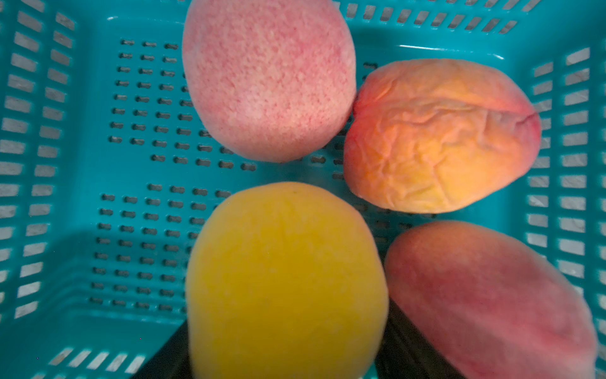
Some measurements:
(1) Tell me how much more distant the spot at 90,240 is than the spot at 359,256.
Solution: About 0.070m
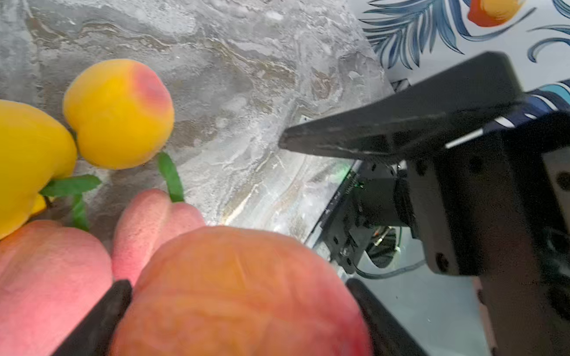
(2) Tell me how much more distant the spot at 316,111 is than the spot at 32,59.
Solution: About 0.235m
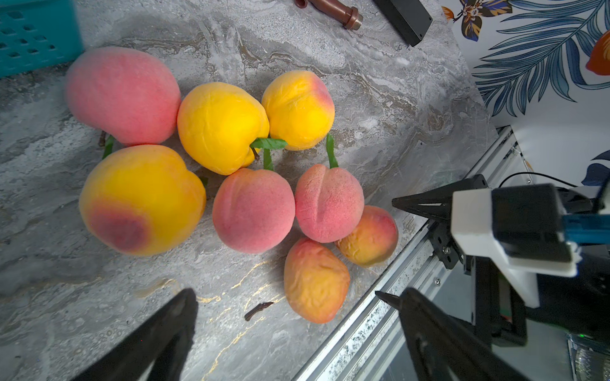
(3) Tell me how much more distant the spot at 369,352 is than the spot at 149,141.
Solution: About 0.105m
